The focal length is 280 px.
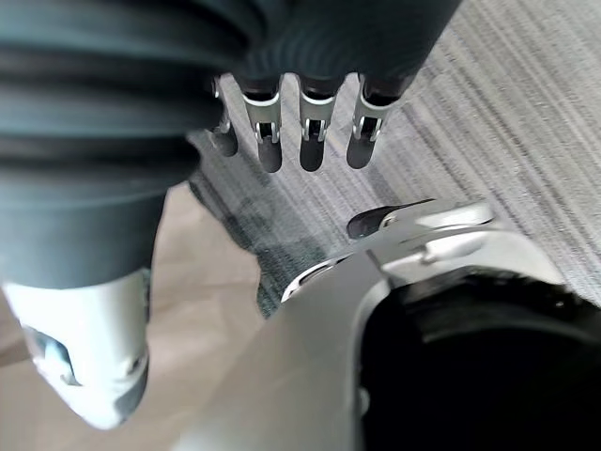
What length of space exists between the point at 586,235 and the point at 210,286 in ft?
2.12

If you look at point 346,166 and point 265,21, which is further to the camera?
point 346,166

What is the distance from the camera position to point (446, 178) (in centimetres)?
53.7

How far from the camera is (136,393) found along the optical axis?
0.08 meters

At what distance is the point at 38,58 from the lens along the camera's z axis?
0.118 ft

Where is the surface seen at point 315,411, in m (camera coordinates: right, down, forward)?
(0.007, 0.051, 0.083)

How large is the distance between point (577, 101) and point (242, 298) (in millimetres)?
655

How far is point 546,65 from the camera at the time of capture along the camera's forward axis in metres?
0.49

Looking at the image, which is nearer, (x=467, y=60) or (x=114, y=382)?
(x=114, y=382)

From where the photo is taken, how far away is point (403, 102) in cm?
54.1

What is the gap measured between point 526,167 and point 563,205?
0.306ft

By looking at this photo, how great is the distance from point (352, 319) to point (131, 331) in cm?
7.3

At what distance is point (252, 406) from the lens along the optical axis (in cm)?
9.1

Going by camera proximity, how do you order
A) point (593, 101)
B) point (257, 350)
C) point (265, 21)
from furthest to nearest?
1. point (593, 101)
2. point (257, 350)
3. point (265, 21)

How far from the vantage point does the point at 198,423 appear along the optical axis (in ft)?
0.32

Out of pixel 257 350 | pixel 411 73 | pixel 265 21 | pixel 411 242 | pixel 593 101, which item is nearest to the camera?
pixel 265 21

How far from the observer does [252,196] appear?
622mm

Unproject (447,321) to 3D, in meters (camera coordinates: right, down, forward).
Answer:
(0.062, 0.034, 0.114)

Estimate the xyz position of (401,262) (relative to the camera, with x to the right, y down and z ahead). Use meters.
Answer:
(0.052, 0.013, 0.137)

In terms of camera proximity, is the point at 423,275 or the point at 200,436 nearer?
the point at 200,436

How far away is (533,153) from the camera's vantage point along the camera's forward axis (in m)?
0.51

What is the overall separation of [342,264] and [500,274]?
0.07m

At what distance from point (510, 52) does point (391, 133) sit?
0.790 feet
